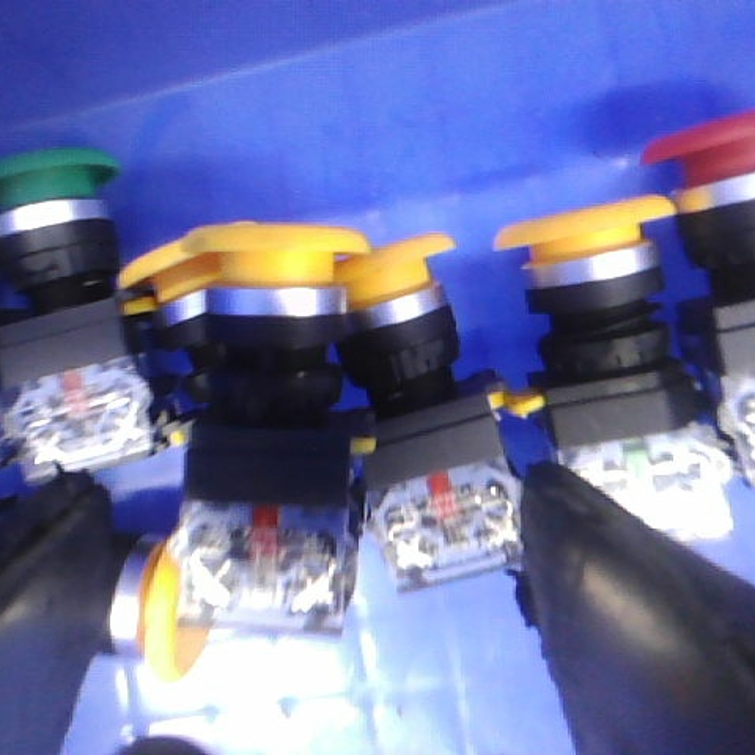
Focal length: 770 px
<question>Tell me which way, left or right, the TCP should go for the dark red-capped button near [736, 150].</question>
<answer>Right</answer>
<question>Along the approach axis only, how far from the fingertips to the dark red-capped button near [736, 150], in cm? Roughly is fine.</question>
<answer>About 7 cm</answer>
<question>Distance of the yellow mushroom-cap push button near [265, 276] from the lens, in cm? Roughly is fine.</question>
<answer>About 15 cm</answer>
<question>What two moves in the plane normal to the approach direction would put the TCP in line with the yellow mushroom-cap push button near [265, 276], in cm? Roughly is fine.</question>
<answer>Left 1 cm and up 3 cm</answer>
